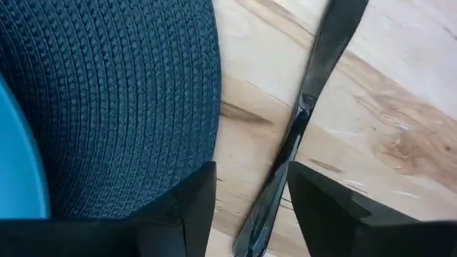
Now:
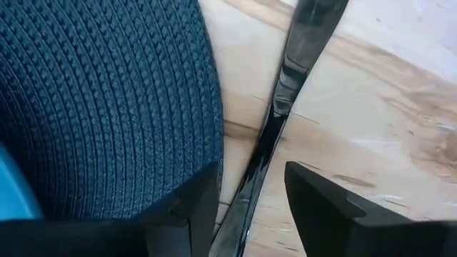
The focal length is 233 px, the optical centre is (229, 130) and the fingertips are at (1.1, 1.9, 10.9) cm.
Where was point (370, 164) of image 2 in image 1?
[340, 152]
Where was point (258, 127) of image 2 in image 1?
[249, 110]
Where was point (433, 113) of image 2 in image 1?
[392, 113]
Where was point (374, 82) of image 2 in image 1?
[348, 82]
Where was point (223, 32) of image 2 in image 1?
[229, 24]
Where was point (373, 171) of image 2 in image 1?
[342, 159]
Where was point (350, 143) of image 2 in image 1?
[326, 133]
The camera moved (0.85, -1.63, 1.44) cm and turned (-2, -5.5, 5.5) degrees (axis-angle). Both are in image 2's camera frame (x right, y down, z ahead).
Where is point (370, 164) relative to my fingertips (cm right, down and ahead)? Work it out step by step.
Match in image 1: (340, 152)
Lens distortion: small
Without the rotation = (340, 152) rotated by (2, 5.5, -5.5) degrees = (370, 132)
Parallax in y = 132 - 164 = -32 px
Pixels from centre = 132 - 130 = 2 px
Depth = (focal length * move down - pixels from centre * move ahead) / parallax = (233 * (-1.63) - 2 * 1.44) / (-32) = (-379.79 - 2.88) / (-32) = -382.67 / (-32) = 12.0 cm
Right of the camera = (x - centre x) * depth / focal length = (370 - 229) * 12.0 / 233 = 7.3 cm
Down from the camera = (y - centre y) * depth / focal length = (164 - 130) * 12.0 / 233 = 1.8 cm
From the fingertips = (right, down, depth) - fingertips = (7.3, 1.8, 12.0) - (1.1, 1.9, 10.9) = (6.2, -0.1, 1.1) cm
Between the fingers? no
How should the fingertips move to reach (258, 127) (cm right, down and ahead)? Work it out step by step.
Match in image 1: (249, 110)
Lens distortion: small
Without the rotation = (249, 110) rotated by (2, 5.5, -5.5) degrees = (269, 99)
Parallax in y = 99 - 127 = -28 px
Pixels from centre = 99 - 130 = -31 px
Depth = (focal length * move down - pixels from centre * move ahead) / parallax = (233 * (-1.63) - (-31) * 1.44) / (-28) = (-379.79 - (-44.64)) / (-28) = -335.15 / (-28) = 12.0 cm
Right of the camera = (x - centre x) * depth / focal length = (258 - 229) * 12.0 / 233 = 1.5 cm
Down from the camera = (y - centre y) * depth / focal length = (127 - 130) * 12.0 / 233 = -0.2 cm
From the fingertips = (right, down, depth) - fingertips = (1.5, -0.2, 12.0) - (1.1, 1.9, 10.9) = (0.4, -2.1, 1.1) cm
Between the fingers? no
